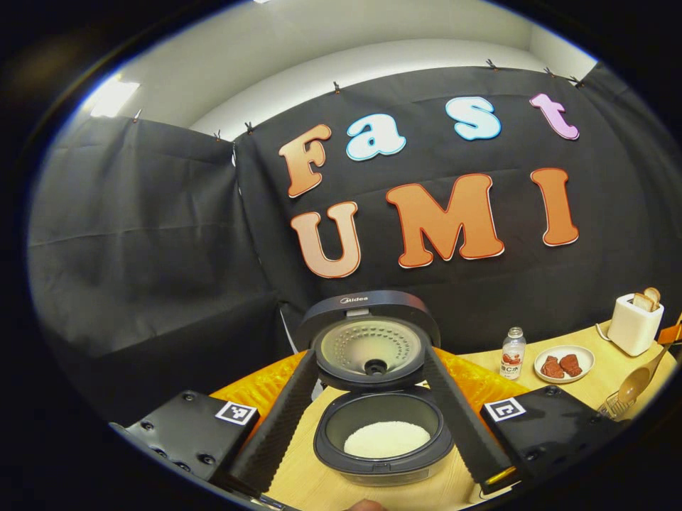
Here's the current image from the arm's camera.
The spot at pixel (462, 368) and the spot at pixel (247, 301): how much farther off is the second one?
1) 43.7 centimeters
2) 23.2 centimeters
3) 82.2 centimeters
3) 82.2 centimeters
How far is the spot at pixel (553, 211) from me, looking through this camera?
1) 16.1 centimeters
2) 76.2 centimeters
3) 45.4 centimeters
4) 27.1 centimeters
3) 45.4 centimeters
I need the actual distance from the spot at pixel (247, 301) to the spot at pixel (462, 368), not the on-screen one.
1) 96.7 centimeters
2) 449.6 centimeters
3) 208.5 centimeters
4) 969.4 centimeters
1) 96.7 centimeters
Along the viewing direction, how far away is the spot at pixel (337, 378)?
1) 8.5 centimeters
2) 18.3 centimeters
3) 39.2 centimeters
3) 39.2 centimeters
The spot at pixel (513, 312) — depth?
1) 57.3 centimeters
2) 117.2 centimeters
1) 57.3 centimeters
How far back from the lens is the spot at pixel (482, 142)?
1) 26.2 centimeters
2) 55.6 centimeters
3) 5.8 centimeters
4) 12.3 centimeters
2) 55.6 centimeters
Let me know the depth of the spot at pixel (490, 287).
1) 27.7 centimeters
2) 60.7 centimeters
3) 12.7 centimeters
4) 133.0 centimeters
2) 60.7 centimeters
